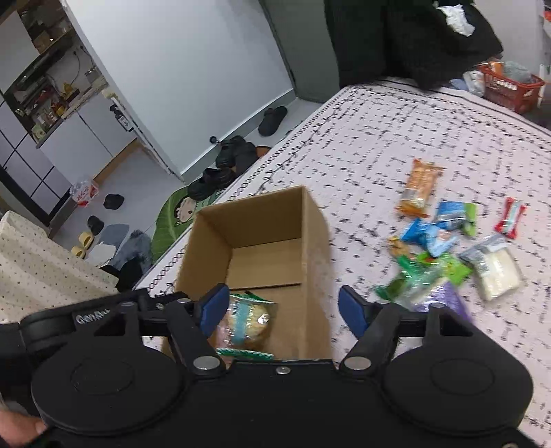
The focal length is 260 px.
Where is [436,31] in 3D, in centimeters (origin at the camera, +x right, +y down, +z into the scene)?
(36.0, -45.7, 38.7)

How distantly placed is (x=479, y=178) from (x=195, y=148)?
1368 millimetres

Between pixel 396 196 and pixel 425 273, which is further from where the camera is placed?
pixel 396 196

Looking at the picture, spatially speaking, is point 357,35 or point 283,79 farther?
point 283,79

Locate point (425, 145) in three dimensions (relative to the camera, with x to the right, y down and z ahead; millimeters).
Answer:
(247, -141, 380)

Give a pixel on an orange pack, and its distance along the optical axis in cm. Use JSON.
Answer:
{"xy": [418, 188], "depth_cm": 31.3}

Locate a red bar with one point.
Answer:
(511,217)

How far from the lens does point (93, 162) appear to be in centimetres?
191.4

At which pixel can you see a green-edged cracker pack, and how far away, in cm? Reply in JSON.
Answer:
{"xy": [248, 319], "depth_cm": 28.4}

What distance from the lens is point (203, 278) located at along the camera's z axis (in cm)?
31.9

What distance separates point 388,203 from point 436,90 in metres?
0.346

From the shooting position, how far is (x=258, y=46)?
4.133ft

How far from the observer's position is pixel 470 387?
38mm

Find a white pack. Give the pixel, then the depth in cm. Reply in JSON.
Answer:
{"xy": [496, 269], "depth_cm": 20.9}

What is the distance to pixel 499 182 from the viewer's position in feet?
0.940

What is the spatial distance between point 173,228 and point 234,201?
102.8cm

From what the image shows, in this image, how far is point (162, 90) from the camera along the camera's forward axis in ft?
3.481

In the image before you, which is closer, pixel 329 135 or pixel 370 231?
pixel 370 231

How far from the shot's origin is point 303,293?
0.682 ft

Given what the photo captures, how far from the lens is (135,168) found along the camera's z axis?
6.057 feet

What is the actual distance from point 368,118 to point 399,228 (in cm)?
26.6

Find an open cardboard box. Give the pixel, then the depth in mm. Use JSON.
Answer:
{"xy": [313, 238], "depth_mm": 262}
